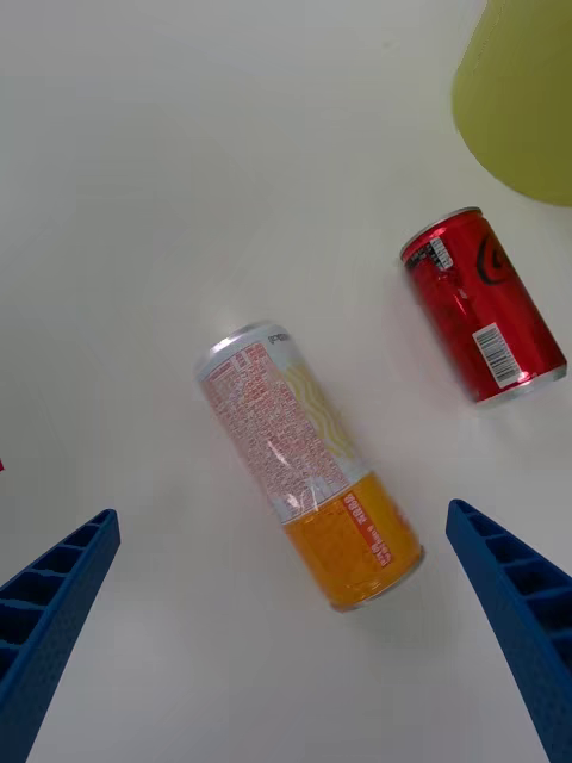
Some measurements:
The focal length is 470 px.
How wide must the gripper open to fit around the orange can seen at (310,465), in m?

0.047 meters

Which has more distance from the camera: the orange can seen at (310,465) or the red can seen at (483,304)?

the red can

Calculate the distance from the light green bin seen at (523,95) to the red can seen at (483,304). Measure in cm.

14.3 centimeters

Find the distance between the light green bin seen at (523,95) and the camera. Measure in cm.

28.0 centimeters

